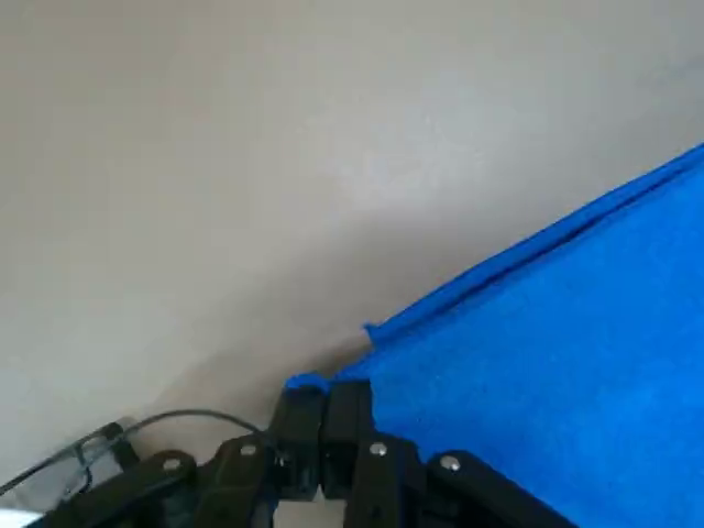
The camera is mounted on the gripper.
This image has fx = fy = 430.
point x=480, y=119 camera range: 225mm
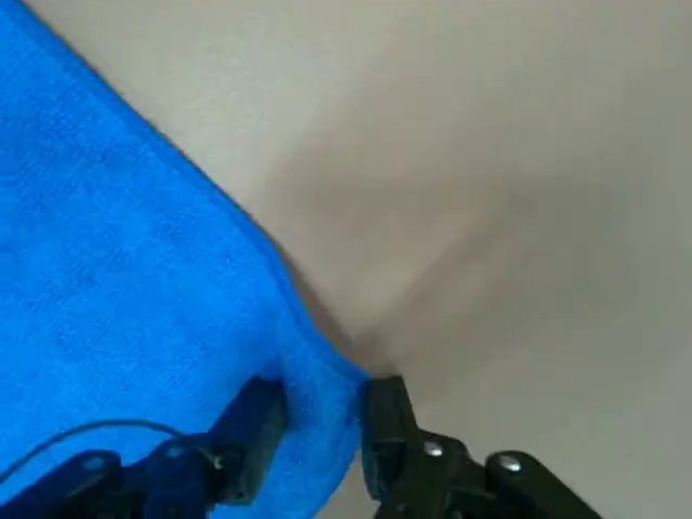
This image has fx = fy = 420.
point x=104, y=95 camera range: 137mm
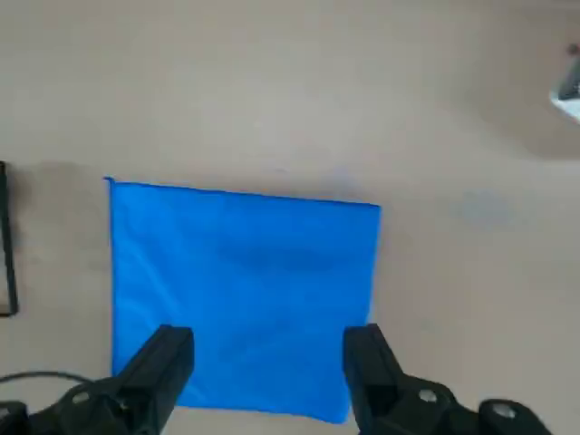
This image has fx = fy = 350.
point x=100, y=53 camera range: 455mm
